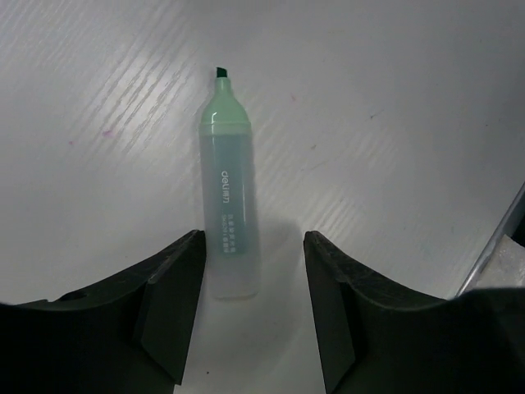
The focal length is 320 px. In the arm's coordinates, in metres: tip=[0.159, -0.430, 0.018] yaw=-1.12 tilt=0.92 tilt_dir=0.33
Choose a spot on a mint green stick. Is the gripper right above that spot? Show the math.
Mint green stick: at (228, 189)
Spot straight below the gripper: (251, 236)
Offset right in the image ≈ -0.011 m
Offset up in the image ≈ 0.022 m
Image right, in the arm's axes = (cos(yaw), sin(yaw)) = (cos(-1.12), sin(-1.12)) = (0.436, -0.900)
Image up, in the arm's axes = (-sin(yaw), cos(yaw)) = (0.900, 0.436)
Move = offset right × image right + offset up × image up = -0.011 × (0.436, -0.900) + 0.022 × (0.900, 0.436) = (0.015, 0.019) m
Goal = tip + move = (0.159, -0.430) + (0.015, 0.019) = (0.174, -0.411) m
Length of the move = √(0.015² + 0.019²) = 0.024 m
Lined up (within 0.02 m)? 0.024 ≥ 0.02, so no
